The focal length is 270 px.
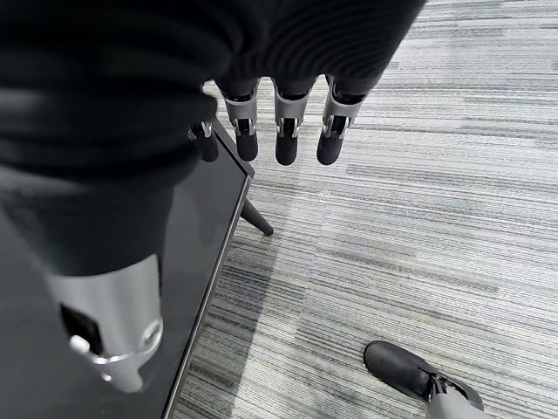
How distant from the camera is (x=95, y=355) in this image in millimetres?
74

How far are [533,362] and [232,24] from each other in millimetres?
657

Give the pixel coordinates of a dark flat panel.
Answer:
(196, 262)

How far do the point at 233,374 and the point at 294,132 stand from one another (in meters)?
0.570

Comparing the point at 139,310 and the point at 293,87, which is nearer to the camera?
the point at 139,310

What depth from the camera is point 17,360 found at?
0.641ft

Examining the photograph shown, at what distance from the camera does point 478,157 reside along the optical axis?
58.9cm

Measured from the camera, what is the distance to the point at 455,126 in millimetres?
626

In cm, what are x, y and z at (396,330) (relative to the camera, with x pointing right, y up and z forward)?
(24.7, -20.5, 52.6)

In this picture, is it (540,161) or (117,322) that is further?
(540,161)

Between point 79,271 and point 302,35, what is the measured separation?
0.076 m

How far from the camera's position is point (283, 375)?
1.830 feet

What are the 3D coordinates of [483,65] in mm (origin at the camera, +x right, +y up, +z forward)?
(515, 370, 653)

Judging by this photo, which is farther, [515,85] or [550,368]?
[515,85]

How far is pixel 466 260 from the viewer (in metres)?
0.529

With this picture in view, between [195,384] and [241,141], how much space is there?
2.002 feet

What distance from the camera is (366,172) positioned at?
0.652 meters

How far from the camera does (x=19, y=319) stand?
0.634 ft
